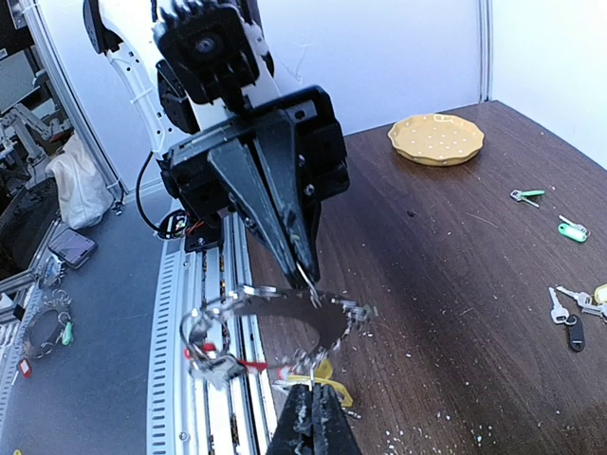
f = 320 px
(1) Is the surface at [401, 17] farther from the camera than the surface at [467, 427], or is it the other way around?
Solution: The surface at [401, 17].
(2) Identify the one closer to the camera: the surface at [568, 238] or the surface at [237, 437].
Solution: The surface at [237, 437].
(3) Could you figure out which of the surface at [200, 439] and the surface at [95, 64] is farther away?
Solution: The surface at [95, 64].
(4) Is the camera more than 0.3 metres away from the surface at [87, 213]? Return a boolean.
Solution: True
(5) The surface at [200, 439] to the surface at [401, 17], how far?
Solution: 0.853 metres.
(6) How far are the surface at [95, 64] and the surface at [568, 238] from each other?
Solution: 0.935 metres.
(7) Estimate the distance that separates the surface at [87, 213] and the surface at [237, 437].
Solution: 0.602 metres.
